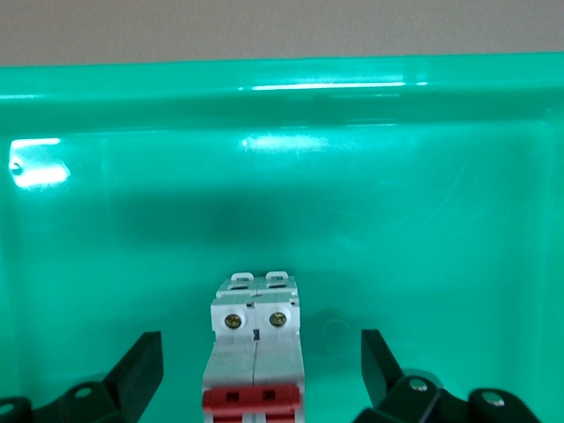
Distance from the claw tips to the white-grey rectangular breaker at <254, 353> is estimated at 3.1 cm.
